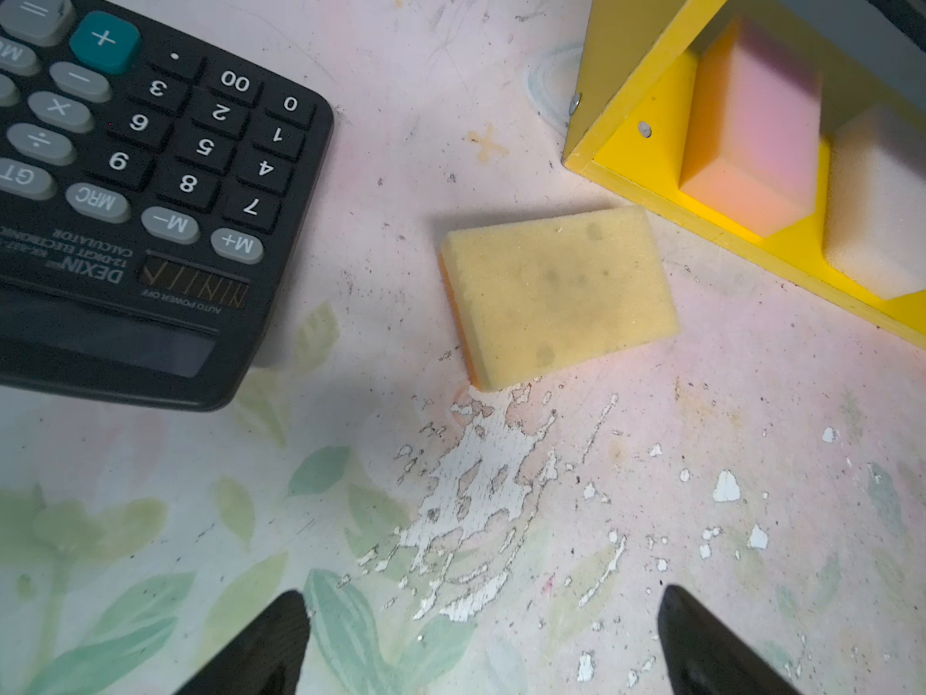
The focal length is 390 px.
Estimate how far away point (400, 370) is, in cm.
18.1
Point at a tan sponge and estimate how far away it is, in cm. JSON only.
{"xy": [557, 295], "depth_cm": 18.9}
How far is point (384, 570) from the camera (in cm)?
16.8
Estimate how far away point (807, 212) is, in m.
0.225
